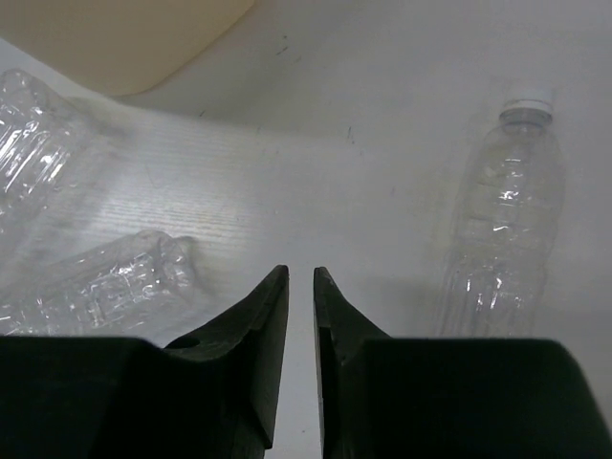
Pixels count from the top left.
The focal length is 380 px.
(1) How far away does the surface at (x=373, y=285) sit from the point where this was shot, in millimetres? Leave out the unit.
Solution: 281
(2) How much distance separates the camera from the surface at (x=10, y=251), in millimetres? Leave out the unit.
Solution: 287
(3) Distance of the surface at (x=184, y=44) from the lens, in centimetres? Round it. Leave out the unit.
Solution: 27
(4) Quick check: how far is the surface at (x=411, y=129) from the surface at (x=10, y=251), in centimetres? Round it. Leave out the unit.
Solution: 32
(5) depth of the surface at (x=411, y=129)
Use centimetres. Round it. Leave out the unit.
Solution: 29
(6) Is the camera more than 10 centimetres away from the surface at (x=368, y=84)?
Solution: Yes.
